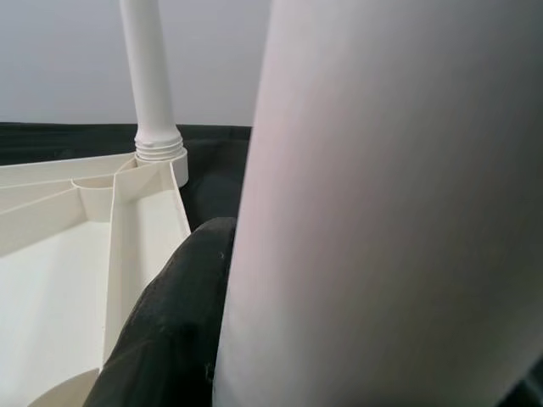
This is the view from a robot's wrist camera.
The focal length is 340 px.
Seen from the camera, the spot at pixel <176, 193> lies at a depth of 29.5 centimetres.
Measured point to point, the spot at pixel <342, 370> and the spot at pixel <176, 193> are 25.4 centimetres apart.
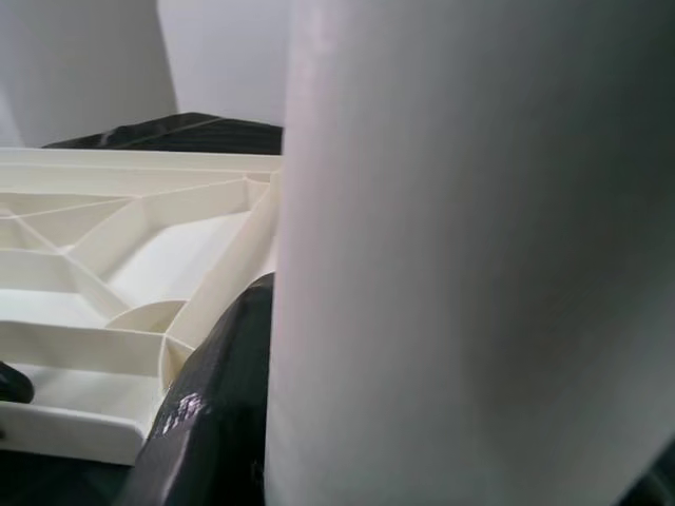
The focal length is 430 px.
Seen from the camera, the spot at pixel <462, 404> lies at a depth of 6.2 centimetres.
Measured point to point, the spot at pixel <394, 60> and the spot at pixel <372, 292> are 3.0 centimetres apart.
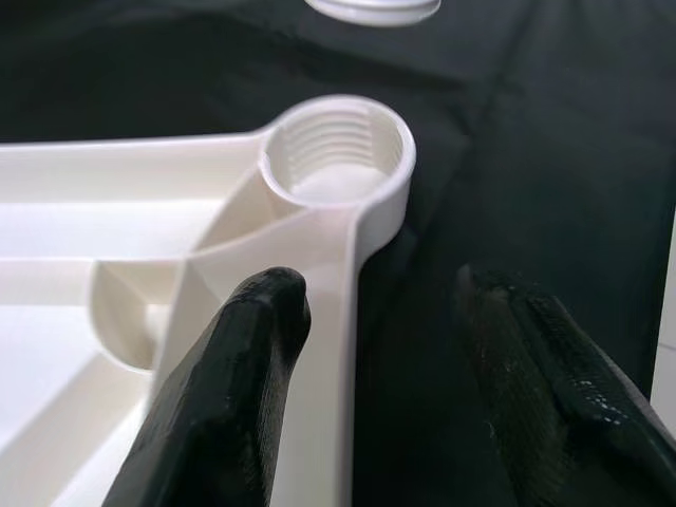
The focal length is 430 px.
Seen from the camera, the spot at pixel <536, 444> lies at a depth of 6.4 centimetres.
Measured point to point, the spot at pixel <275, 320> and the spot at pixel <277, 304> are 0.4 centimetres apart.
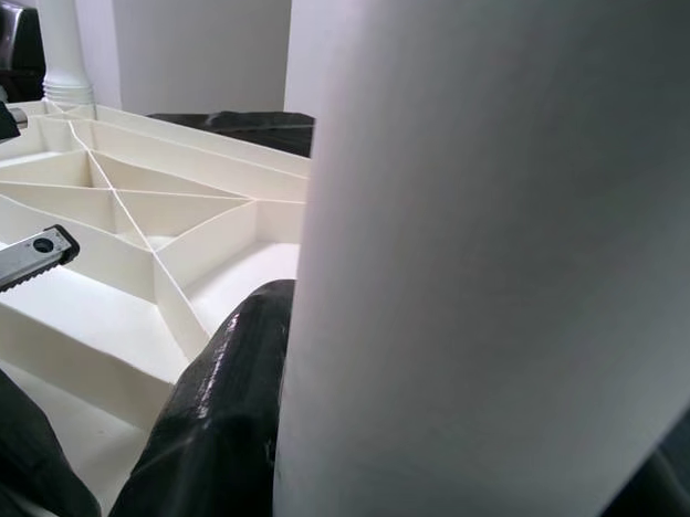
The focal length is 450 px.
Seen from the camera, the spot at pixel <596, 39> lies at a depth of 4.2 centimetres.
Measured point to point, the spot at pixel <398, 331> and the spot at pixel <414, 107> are 2.7 centimetres apart.
